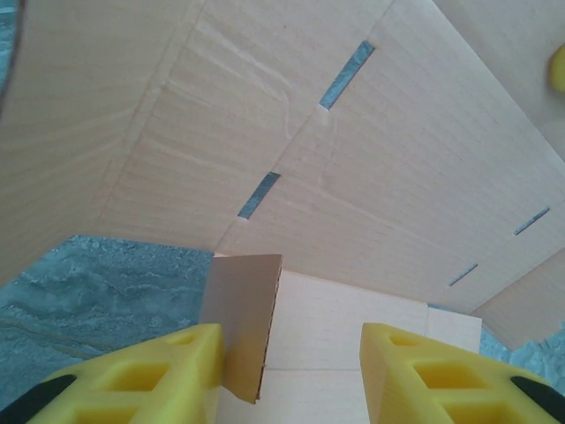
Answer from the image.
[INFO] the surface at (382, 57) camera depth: 0.098 meters
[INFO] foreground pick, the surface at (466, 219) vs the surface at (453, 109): the surface at (453, 109)
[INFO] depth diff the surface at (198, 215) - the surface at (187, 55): 0.030 meters
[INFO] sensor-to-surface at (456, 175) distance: 0.137 meters
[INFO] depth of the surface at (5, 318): 0.166 meters
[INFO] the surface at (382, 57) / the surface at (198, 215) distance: 0.073 meters
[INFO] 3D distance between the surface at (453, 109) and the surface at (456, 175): 0.032 meters
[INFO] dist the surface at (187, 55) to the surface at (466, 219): 0.137 meters
